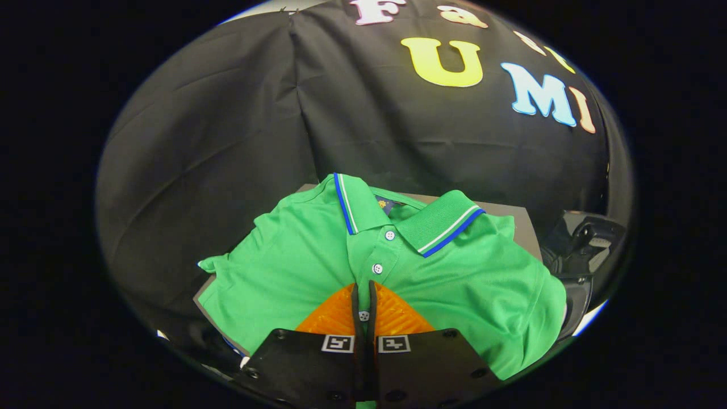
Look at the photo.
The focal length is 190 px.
dist the grey board at x=519, y=227 to the green knit polo shirt at x=318, y=255? Roughly is fine.
=> 10 inches
Which is nearer to us in this shot, point x=480, y=122 or the green knit polo shirt at x=318, y=255?
=> the green knit polo shirt at x=318, y=255
Check whether the distance from the camera to the grey board at x=519, y=227 exceeds 5.5 inches. Yes or no?
=> yes
Give the range difference of point x=508, y=165 relative to point x=228, y=265. Roughly is fine.
=> 17 inches
Point x=363, y=156 and point x=482, y=279: which is further from the camera?
=> point x=363, y=156
Is point x=423, y=104 at a shallower depth than point x=501, y=320? Yes or no?
=> no
